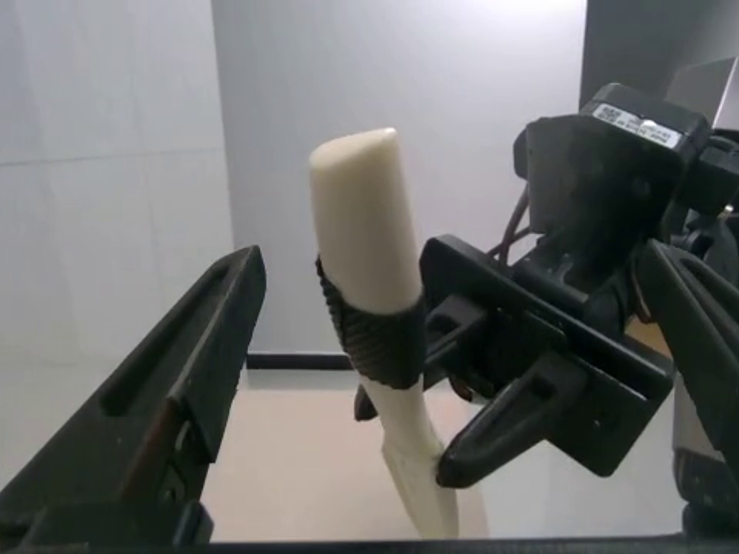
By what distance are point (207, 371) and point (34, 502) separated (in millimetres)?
31

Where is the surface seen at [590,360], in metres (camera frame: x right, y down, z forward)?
(0.084, 0.032, 0.181)

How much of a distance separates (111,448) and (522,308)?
0.156 metres

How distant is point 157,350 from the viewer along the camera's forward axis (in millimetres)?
92

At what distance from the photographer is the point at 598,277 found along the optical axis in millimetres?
207

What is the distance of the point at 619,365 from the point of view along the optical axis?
0.581 ft

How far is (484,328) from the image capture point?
20.4cm

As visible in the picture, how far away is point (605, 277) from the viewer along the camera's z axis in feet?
0.680

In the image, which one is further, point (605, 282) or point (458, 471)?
point (605, 282)

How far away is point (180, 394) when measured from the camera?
0.083 metres

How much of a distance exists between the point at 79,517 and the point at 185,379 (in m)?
0.025

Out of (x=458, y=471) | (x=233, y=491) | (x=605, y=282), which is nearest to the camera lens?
(x=458, y=471)

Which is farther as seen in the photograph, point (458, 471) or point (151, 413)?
point (458, 471)

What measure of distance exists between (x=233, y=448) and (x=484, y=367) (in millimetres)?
588

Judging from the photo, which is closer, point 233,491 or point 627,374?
point 627,374

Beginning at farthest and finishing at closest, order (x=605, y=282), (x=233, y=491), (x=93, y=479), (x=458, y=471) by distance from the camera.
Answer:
(x=233, y=491)
(x=605, y=282)
(x=458, y=471)
(x=93, y=479)

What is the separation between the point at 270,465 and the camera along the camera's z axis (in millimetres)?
668

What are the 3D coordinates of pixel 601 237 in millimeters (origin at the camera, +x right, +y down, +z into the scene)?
(105, -18, 217)

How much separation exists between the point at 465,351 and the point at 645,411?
0.071m

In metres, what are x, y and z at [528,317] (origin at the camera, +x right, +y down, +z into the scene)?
(0.063, 0.016, 0.191)

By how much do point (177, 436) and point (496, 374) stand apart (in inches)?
6.00

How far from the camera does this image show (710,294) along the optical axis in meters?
0.095

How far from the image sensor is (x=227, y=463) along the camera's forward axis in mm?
676
